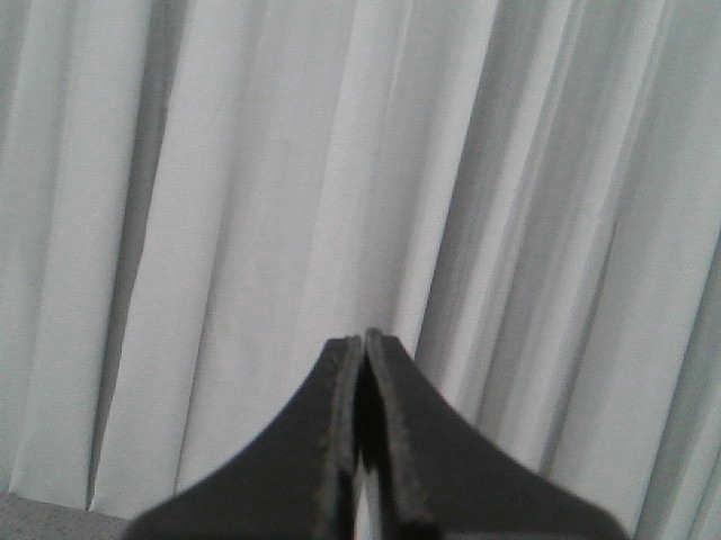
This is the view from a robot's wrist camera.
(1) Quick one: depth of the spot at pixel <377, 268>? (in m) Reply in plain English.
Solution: From the viewpoint of this photo, the spot at pixel <377, 268> is 0.639 metres away.
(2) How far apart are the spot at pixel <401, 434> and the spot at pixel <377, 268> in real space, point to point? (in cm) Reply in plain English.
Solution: The spot at pixel <401, 434> and the spot at pixel <377, 268> are 56.2 centimetres apart.
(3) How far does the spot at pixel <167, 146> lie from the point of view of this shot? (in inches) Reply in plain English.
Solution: Along the camera's viewing axis, the spot at pixel <167, 146> is 22.7 inches out.
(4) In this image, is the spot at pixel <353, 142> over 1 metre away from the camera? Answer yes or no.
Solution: No.
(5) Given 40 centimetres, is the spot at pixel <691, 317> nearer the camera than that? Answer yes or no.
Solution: No.
